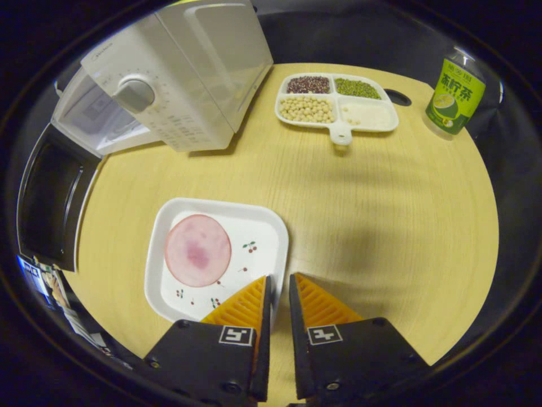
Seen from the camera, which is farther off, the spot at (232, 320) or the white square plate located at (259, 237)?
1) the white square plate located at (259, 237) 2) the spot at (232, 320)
1

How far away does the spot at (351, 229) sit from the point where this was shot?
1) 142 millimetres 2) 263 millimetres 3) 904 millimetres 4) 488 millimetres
1

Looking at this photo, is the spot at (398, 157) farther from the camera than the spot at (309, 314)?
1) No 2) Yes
2

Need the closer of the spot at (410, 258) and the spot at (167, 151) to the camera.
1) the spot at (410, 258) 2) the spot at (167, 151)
1

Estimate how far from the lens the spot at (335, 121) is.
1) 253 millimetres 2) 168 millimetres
2

